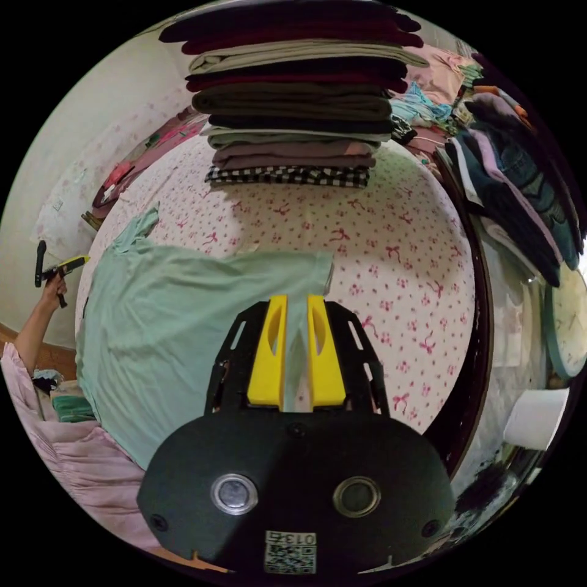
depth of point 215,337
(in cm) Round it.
Close to 24 cm.
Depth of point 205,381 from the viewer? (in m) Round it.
0.22 m or so.
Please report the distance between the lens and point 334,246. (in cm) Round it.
Looks like 26 cm.
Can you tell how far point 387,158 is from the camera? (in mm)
Maybe 327 mm.
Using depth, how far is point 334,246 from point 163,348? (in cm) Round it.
Looks like 34 cm.
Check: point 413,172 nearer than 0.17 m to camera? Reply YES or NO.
NO
